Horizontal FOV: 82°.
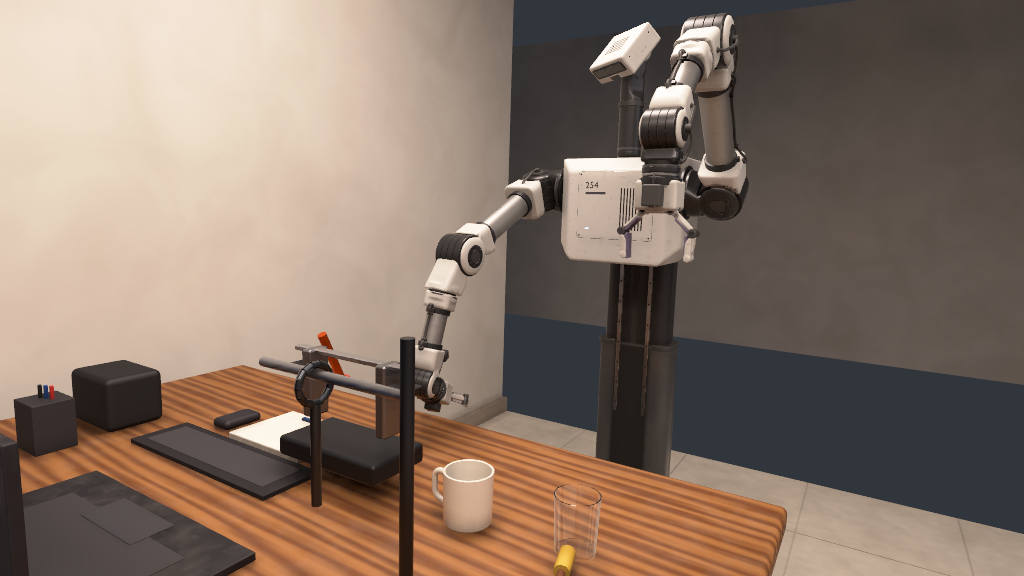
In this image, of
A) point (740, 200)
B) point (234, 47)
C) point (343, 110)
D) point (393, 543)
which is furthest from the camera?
point (343, 110)

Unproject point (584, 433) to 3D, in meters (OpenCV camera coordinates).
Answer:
(0.428, 0.859, 3.487)

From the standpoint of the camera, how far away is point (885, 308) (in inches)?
208.14

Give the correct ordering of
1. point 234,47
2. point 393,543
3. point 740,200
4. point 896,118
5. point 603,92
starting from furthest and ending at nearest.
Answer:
point 603,92, point 896,118, point 234,47, point 740,200, point 393,543

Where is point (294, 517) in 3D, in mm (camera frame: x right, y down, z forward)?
(-384, 405, 1043)

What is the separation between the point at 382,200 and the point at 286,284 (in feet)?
2.090

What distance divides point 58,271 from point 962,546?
11.086ft

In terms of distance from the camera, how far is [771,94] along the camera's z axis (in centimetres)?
559.9

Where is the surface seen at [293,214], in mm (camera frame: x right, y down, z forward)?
(-864, -291, 2337)

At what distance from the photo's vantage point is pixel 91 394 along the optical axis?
55.15 inches

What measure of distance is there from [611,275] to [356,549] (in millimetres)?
1053

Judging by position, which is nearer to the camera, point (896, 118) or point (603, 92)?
point (896, 118)

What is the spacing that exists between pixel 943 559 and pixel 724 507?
72.71 inches

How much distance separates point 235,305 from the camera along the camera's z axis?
216.0 cm

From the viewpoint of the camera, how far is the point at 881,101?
202.83 inches

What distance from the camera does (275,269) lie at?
2290 mm

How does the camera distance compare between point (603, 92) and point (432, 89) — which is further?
point (603, 92)

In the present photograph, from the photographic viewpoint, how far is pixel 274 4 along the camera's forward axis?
7.147 ft

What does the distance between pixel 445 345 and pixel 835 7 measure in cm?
473.8

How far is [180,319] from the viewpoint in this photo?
1.991m

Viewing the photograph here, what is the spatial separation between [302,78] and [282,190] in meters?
0.449

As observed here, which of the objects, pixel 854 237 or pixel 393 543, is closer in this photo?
pixel 393 543

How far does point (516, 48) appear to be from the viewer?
6969 mm
